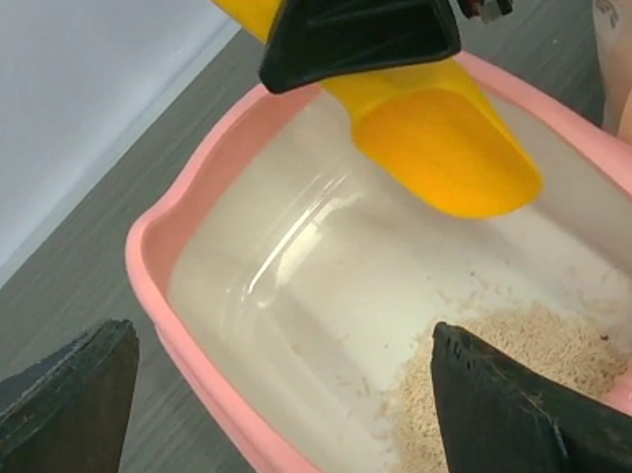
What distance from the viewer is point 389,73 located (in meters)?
0.273

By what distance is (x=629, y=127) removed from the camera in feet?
1.217

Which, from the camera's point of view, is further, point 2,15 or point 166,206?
point 2,15

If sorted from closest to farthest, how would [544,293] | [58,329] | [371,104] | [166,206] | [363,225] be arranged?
1. [371,104]
2. [166,206]
3. [544,293]
4. [363,225]
5. [58,329]

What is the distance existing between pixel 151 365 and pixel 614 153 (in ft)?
1.262

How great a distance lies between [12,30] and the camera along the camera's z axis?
539 millimetres

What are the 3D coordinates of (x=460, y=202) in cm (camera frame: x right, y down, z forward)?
(7.5, -1.7, 33.9)

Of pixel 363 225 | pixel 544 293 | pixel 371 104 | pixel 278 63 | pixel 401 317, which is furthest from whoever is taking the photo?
pixel 363 225

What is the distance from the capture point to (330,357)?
482 millimetres

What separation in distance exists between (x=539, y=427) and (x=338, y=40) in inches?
7.21

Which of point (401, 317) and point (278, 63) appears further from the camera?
point (401, 317)

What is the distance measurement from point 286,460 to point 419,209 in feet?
0.778

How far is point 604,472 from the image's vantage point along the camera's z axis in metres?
0.069

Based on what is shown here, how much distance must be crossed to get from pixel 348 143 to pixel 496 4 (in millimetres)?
318

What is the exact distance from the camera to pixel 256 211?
0.505 m

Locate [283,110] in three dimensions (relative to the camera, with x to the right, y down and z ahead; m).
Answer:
(-0.023, -0.088, 0.454)

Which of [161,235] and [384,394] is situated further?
[384,394]

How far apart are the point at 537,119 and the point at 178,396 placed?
13.54 inches

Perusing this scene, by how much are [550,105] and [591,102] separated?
158 millimetres

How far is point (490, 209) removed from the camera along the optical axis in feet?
1.121

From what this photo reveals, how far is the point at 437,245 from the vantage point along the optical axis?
48.4cm

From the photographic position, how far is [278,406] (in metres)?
0.474

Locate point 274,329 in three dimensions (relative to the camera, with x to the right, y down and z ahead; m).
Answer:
(-0.033, 0.073, 0.505)
